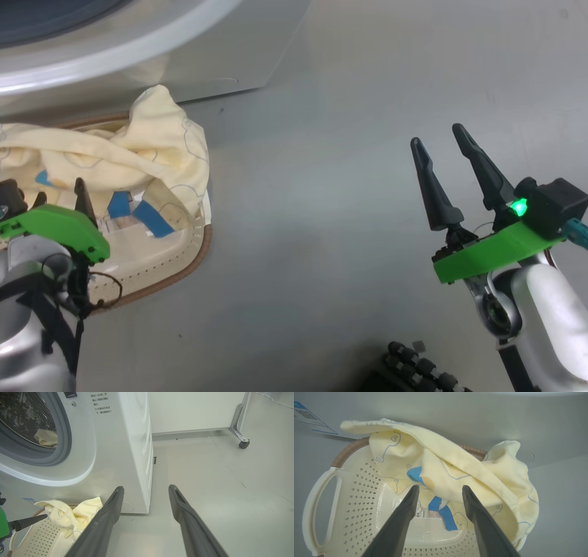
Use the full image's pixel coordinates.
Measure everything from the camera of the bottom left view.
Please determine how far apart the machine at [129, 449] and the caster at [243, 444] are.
My estimate is 85.3 centimeters.
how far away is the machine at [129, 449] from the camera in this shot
25.5 centimeters.
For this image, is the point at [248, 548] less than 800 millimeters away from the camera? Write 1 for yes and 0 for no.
1
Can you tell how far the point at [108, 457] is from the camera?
It's roughly 27.8 centimeters from the lens.
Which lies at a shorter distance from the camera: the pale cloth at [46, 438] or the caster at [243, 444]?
Looks like the pale cloth.
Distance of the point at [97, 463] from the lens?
About 29.4 centimeters.
